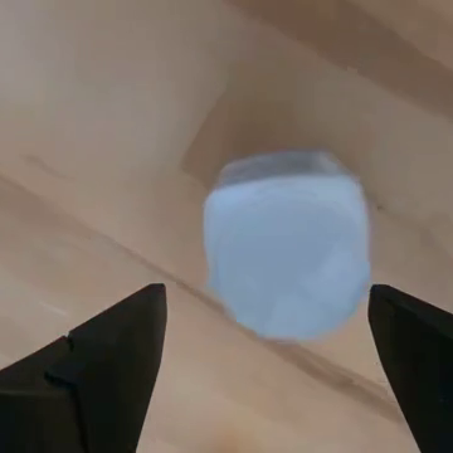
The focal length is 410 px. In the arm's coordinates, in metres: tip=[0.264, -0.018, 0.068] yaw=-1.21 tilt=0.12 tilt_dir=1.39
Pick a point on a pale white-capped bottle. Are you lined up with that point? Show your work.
Pale white-capped bottle: pixel (287, 246)
Spot straight below the gripper: (272, 299)
Gap right in the image ≈ 0.003 m
Gap up in the image ≈ 0.017 m
Image right, in the arm's axes = (cos(yaw), sin(yaw)) = (cos(-1.21), sin(-1.21)) = (0.353, -0.936)
Image up, in the arm's axes = (-sin(yaw), cos(yaw)) = (0.936, 0.353)
Move = gap right * image right + gap up * image up = 0.003 * (0.353, -0.936) + 0.017 * (0.936, 0.353) = (0.017, 0.003) m
New position = tip + move = (0.264, -0.018) + (0.017, 0.003) = (0.281, -0.015) m
Length of the move = sqrt(0.017^2 + 0.003^2) = 0.017 m
Lined up (within 0.02 m)? 0.017 < 0.02, so yes
